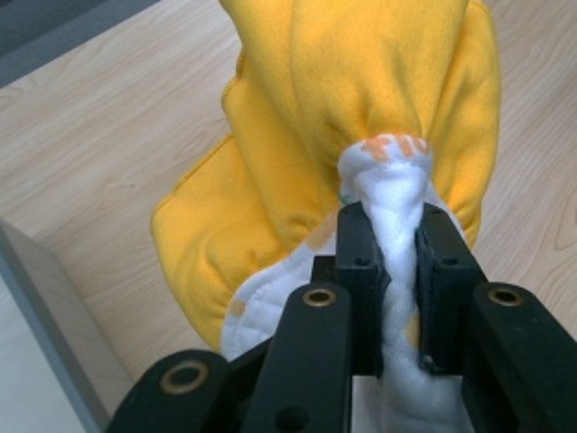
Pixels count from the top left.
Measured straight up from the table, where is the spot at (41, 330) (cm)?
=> 9.0
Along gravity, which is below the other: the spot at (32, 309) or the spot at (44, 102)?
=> spot at (44, 102)
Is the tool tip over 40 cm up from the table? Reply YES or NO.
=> NO
